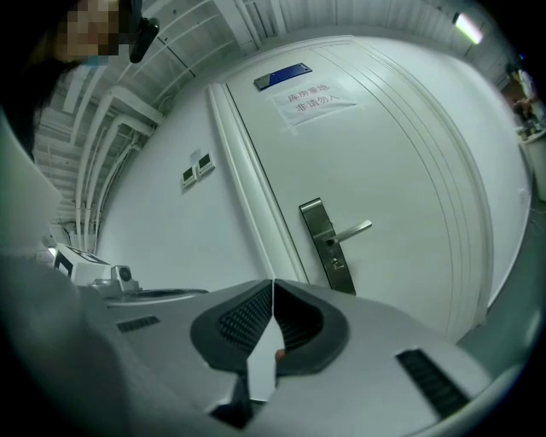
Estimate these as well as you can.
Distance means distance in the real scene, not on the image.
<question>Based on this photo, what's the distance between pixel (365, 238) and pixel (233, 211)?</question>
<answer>That's roughly 447 mm.</answer>
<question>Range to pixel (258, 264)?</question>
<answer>Around 420 mm.</answer>
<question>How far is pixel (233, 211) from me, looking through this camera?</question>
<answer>Pixel (233, 211) sits about 456 mm away.</answer>
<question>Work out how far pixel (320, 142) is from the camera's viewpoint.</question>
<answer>Around 387 mm.</answer>
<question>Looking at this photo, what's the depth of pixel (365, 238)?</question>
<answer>About 337 mm from the camera.</answer>
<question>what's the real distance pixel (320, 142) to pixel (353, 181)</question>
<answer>169 mm or so.</answer>
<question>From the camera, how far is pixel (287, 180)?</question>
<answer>Somewhere near 410 mm.</answer>
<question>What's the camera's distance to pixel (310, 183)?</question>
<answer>About 391 mm.</answer>
